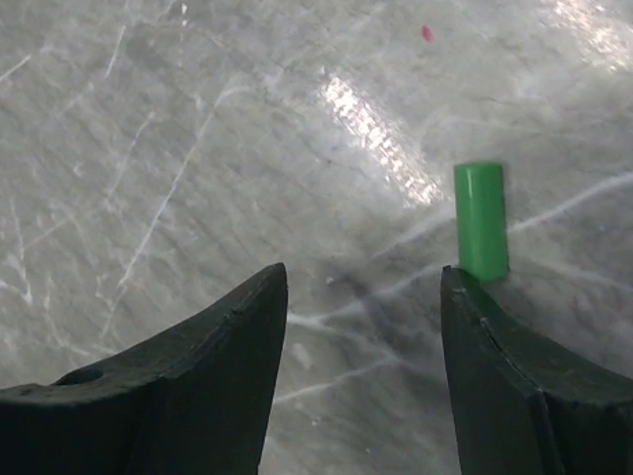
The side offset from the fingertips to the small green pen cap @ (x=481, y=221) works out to 3 cm right.
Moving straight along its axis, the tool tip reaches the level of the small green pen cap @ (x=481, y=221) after 1 cm.
